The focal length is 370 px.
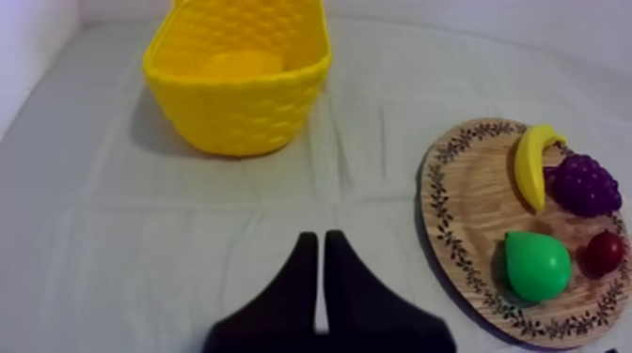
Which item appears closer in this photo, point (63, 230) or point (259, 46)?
point (63, 230)

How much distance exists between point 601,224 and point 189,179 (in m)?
0.522

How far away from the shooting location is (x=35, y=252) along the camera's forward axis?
31.0cm

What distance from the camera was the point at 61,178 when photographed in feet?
1.218

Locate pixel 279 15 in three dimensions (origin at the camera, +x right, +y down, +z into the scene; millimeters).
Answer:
(-50, -231, 474)

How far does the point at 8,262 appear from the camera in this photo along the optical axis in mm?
295

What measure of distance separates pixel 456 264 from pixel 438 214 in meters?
0.059

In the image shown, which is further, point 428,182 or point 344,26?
point 344,26

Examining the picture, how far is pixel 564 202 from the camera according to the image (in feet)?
1.251

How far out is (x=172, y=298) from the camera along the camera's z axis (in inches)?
11.93

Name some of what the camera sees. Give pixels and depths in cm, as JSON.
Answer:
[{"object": "pear", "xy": [536, 265], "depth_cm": 28.7}, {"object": "board", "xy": [462, 210], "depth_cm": 37.3}]

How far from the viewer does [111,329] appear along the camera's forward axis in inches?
10.87

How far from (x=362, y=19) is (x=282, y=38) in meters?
0.215

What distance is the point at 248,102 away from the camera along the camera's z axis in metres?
0.329

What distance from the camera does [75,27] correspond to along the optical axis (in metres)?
0.580

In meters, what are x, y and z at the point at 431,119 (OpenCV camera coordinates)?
(0.156, -0.081, 0.470)
